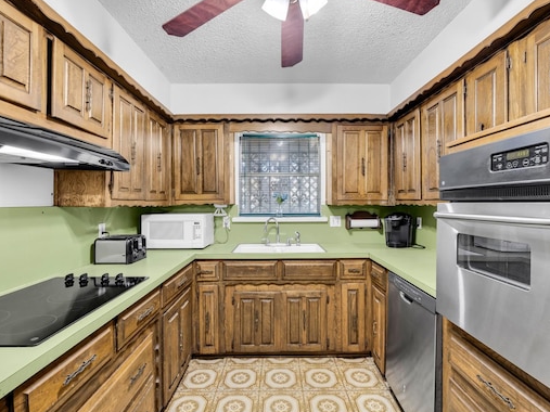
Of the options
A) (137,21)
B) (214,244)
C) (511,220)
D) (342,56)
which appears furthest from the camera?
(214,244)

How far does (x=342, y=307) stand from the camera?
2.53 metres

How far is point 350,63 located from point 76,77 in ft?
6.50

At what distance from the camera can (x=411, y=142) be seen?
2.42 metres

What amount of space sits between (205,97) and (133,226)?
1398 mm

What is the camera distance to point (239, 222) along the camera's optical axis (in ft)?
10.3

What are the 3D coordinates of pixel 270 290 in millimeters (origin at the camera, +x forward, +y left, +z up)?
(2547, 32, -693)

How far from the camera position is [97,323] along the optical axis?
1.19m

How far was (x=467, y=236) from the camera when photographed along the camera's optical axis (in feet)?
3.97

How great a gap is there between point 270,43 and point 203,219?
4.95ft

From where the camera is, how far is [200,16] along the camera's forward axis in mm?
1384

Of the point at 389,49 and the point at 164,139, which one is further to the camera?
the point at 164,139

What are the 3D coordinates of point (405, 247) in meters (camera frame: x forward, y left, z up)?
(2.76, -1.18, -0.38)

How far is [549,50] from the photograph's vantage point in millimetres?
1209

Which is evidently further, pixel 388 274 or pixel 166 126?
pixel 166 126

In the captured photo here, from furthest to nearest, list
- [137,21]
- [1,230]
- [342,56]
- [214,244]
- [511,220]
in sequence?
[214,244] → [342,56] → [137,21] → [1,230] → [511,220]

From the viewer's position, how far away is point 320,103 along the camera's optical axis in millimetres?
3000

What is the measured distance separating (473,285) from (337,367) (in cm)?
164

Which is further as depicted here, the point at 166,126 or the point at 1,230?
the point at 166,126

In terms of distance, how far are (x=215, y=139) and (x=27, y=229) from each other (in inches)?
63.1

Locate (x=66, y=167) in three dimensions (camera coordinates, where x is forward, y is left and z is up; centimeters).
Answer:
(178, 117, 22)

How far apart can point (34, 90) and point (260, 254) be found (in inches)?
68.3

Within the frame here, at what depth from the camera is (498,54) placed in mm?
1487
